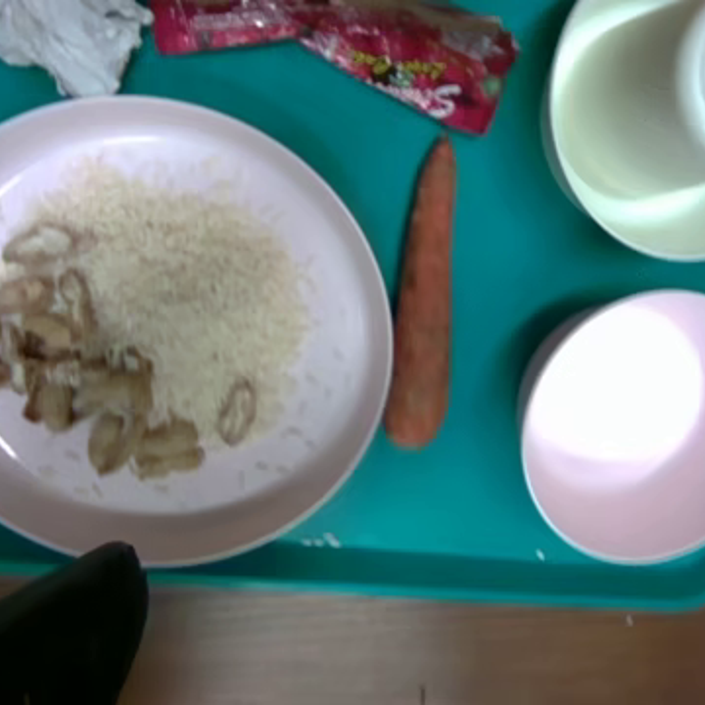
Input: Do we move right or left to line up with the carrot?
Output: Left
Input: How far is the red snack wrapper at pixel 433,51 displaced sideways from the gripper fingers?
Output: Left 6 millimeters
Input: Robot self-check: advance 140 millimeters in gripper direction; still short of the red snack wrapper at pixel 433,51? Write 1 for yes and 0 for no.
Output: 1
Input: vertical offset, wrist-cam image, gripper line to the red snack wrapper at pixel 433,51
Output: Up 69 millimeters
